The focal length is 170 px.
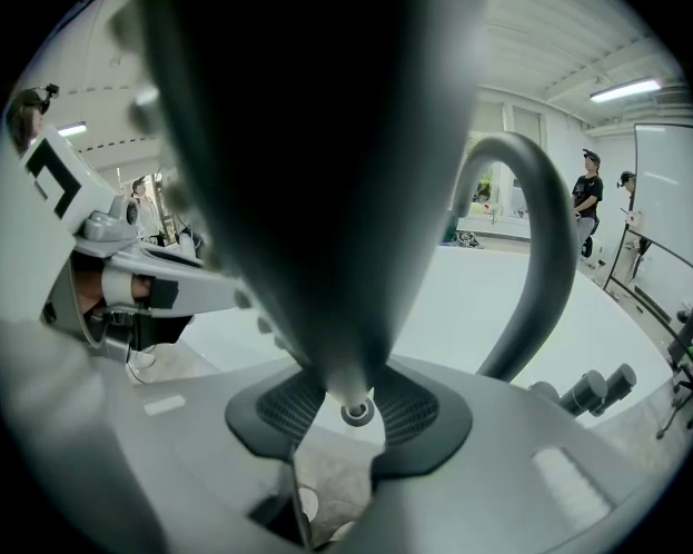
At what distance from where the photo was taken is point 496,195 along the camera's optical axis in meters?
2.299

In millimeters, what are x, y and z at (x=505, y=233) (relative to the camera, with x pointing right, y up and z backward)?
(2909, 802, -2342)

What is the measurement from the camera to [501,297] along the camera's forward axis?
2.007 feet

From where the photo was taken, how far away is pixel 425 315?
0.774m

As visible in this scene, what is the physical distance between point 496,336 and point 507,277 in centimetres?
30.4

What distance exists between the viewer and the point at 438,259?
0.691m

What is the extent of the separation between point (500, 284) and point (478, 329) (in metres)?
0.244

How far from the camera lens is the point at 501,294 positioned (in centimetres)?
60.9

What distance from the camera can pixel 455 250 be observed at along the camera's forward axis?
2.157ft

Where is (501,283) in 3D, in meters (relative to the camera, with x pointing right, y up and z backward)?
(0.696, -0.029, -0.600)

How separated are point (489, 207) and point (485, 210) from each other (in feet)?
0.351

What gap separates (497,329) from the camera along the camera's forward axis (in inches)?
25.16

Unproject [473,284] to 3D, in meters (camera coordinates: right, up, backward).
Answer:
(0.571, -0.034, -0.654)

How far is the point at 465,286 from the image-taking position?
670 mm

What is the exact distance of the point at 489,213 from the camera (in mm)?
2316
